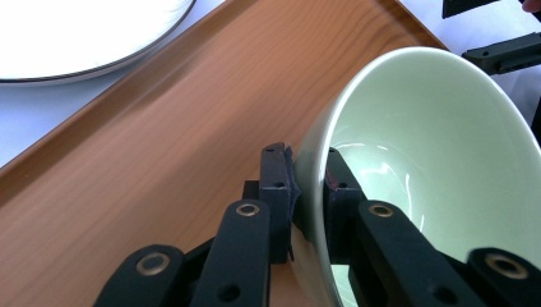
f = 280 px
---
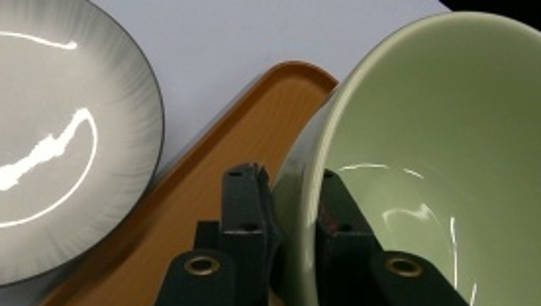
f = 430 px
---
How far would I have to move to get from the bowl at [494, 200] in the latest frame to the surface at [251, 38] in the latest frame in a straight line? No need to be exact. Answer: The 3D distance between the bowl at [494, 200] in the latest frame and the surface at [251, 38] in the latest frame comes to 22 centimetres.
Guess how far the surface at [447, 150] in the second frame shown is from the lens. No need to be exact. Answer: The camera is separated from the surface at [447, 150] in the second frame shown by 15 centimetres.
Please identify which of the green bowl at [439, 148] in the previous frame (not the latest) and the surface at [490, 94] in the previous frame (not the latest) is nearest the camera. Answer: Of the green bowl at [439, 148] in the previous frame (not the latest) and the surface at [490, 94] in the previous frame (not the latest), the camera is closer to the surface at [490, 94] in the previous frame (not the latest).
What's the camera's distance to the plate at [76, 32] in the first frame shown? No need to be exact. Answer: The distance between the lens and the plate at [76, 32] in the first frame shown is 15 centimetres.
